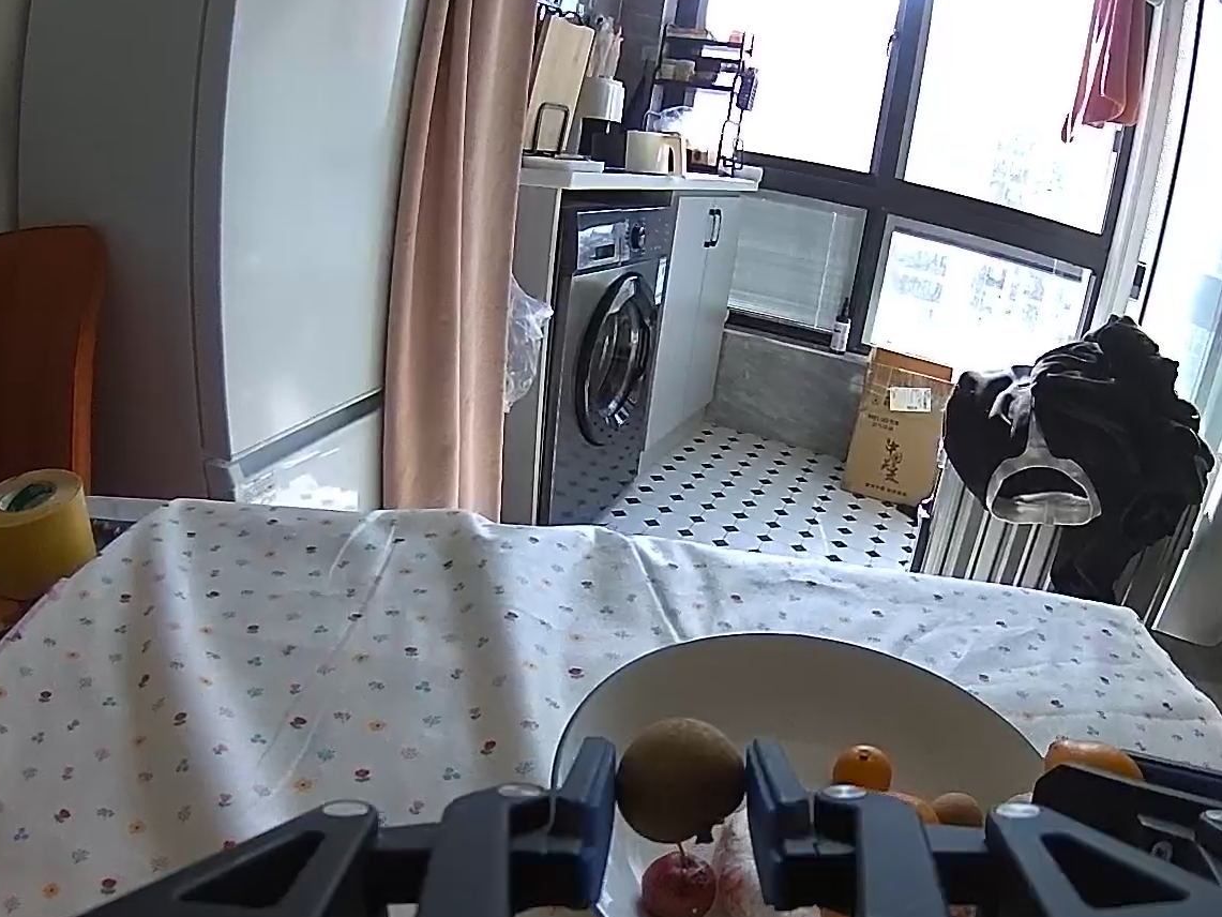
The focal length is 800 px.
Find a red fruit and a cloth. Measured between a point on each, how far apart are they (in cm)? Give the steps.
Red fruit: pixel (678, 890), depth ≈ 25.2 cm
Cloth: pixel (1106, 406), depth ≈ 106.8 cm
Gap across the image ≈ 73.2 cm
Depth gap = 106.8 − 25.2 = 81.6 cm
Distance = √(gap across the image² + depth gap²) = √(73.2² + 81.6²) = 109.6 cm
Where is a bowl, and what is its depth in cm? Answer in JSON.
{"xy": [820, 696], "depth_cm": 35.8}
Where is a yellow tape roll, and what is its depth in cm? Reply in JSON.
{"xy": [29, 523], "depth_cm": 33.9}
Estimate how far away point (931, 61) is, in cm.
220.2
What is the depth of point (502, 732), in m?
0.33
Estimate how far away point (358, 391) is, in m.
1.08
